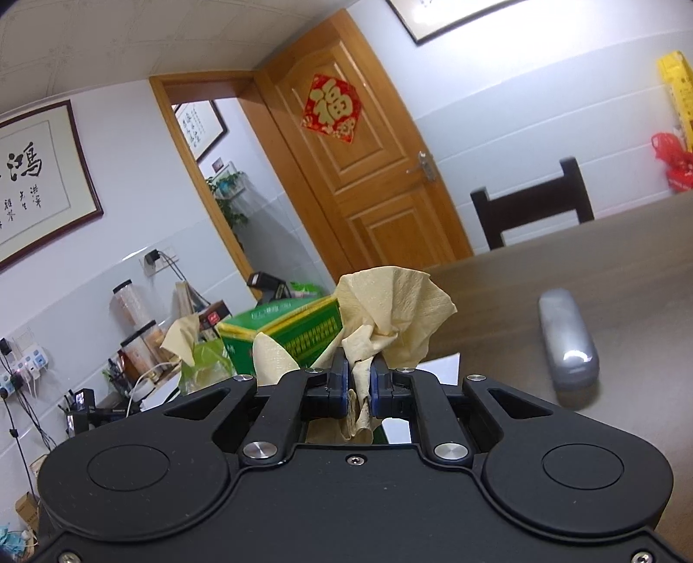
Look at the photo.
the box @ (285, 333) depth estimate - 5.5 inches.
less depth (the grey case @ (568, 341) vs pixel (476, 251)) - The grey case @ (568, 341).
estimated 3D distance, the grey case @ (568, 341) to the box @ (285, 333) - 9.5 inches.
